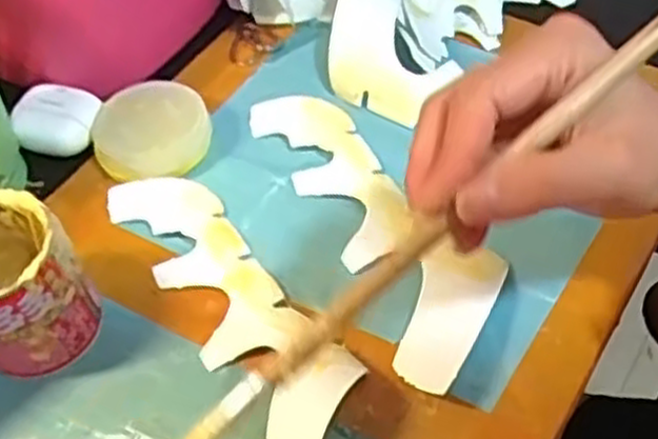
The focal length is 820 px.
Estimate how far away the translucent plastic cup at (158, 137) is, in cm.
49.6
